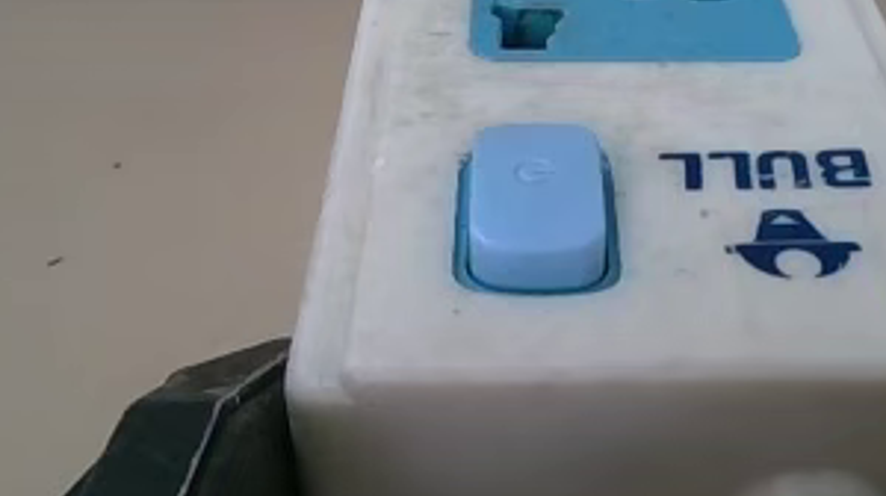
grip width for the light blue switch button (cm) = 1.0
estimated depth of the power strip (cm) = 8.4
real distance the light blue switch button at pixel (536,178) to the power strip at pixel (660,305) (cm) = 1.4
